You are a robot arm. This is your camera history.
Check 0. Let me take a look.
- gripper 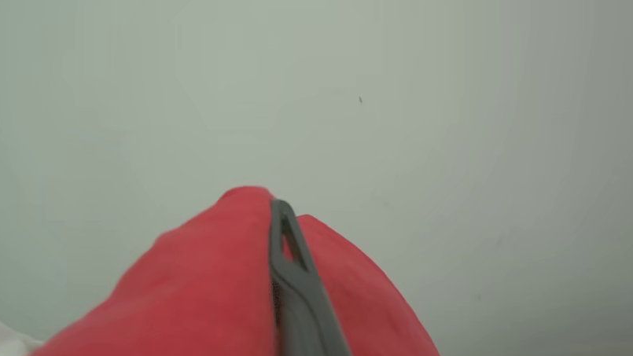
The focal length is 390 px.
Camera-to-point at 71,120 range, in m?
0.583 m
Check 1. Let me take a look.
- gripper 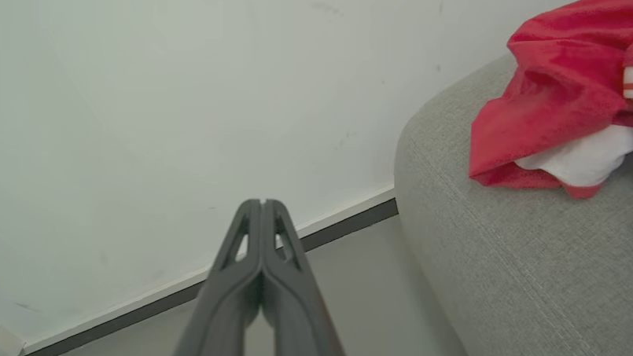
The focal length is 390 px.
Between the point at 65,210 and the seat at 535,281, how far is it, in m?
0.774 m
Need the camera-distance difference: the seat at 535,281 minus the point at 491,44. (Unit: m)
-0.420 m
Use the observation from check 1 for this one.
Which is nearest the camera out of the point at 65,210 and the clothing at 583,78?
the clothing at 583,78
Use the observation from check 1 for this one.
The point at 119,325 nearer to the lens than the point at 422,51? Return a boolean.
false
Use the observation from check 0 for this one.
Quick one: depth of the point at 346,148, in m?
0.571 m
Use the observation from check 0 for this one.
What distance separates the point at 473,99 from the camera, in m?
0.542 m
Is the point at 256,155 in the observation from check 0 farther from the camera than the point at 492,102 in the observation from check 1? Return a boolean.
true
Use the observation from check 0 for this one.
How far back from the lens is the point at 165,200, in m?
0.610 m
